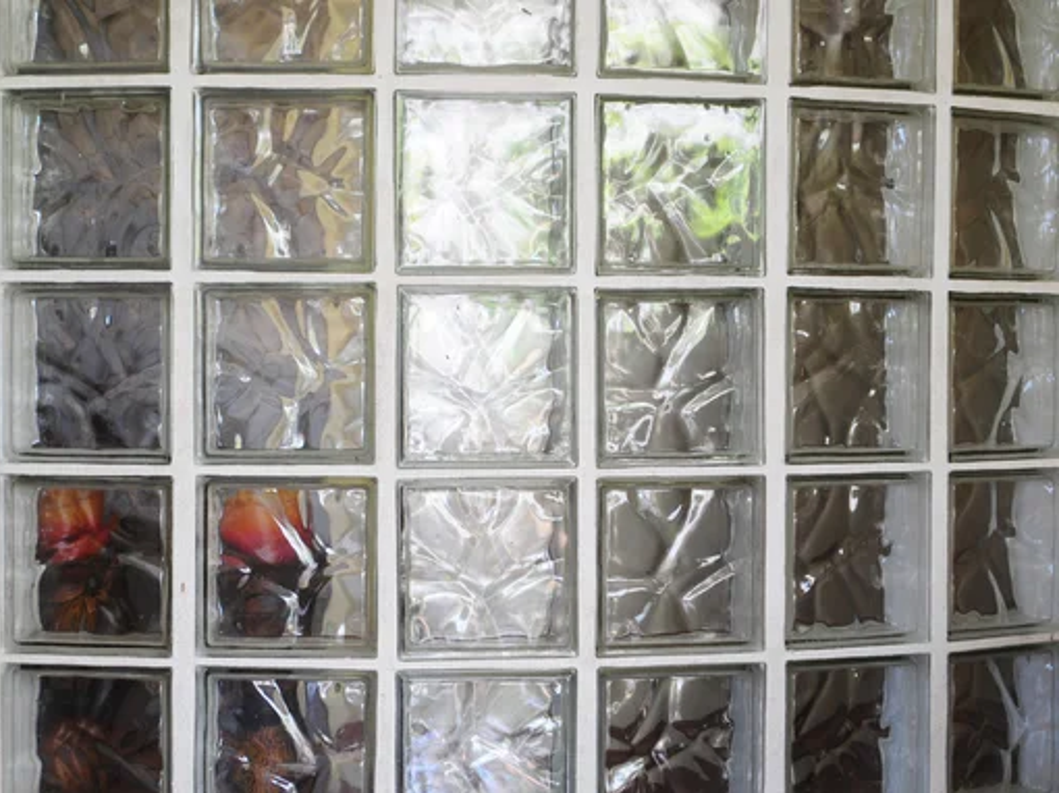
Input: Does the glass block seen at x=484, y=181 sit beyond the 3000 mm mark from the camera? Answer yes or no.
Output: No
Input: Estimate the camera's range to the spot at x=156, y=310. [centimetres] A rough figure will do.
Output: 151 cm
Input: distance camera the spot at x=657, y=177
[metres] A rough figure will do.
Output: 1.52 m
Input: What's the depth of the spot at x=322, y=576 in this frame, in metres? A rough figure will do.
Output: 1.52 m
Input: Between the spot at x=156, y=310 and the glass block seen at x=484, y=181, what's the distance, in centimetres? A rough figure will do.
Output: 39 cm
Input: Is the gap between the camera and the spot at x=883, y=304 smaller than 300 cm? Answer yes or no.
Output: Yes
